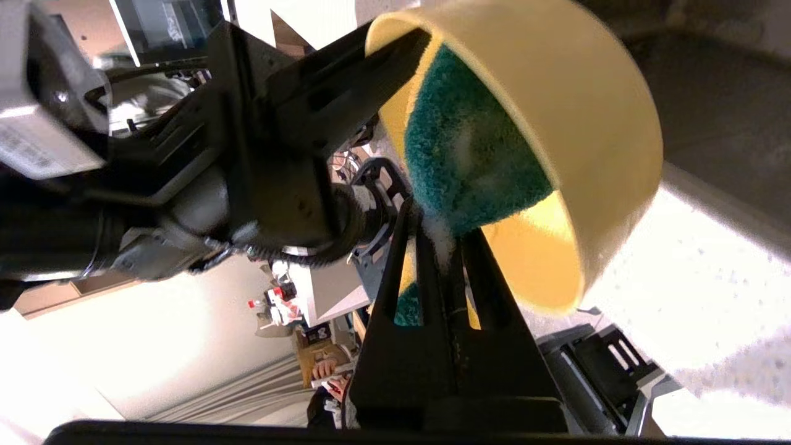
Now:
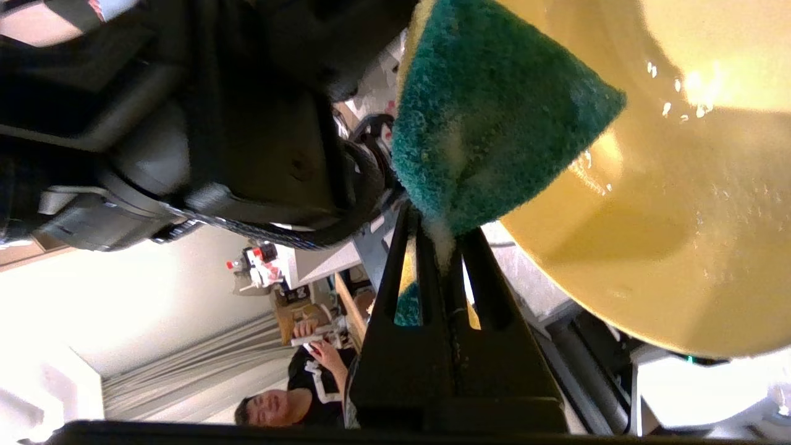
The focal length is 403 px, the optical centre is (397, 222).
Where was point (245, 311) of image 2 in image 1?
[267, 353]
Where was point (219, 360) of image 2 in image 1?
[240, 403]
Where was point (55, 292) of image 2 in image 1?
[88, 335]
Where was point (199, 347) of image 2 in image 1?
[221, 390]
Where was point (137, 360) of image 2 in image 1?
[161, 403]
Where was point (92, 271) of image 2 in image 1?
[122, 313]
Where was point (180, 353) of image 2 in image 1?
[203, 397]
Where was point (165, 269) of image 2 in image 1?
[191, 311]
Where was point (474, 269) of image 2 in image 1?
on the gripper
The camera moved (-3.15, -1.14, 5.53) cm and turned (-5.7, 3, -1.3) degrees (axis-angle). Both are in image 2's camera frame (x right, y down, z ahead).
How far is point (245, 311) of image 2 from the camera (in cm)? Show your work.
In image 1: (267, 353)
Lens distortion: small
With the camera's turn undone = (267, 353) rotated by (5.7, -3, 1.3) degrees = (245, 309)
Parallax in y = 309 - 311 = -2 px, too small to triangulate
Depth by eye ≈ 449.2 cm
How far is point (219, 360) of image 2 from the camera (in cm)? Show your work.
In image 1: (240, 403)
Lens distortion: small
With the camera's turn undone = (240, 403) rotated by (5.7, -3, 1.3) degrees = (218, 356)
Parallax in y = 356 - 360 = -4 px, too small to triangulate
Depth by eye ≈ 437.8 cm
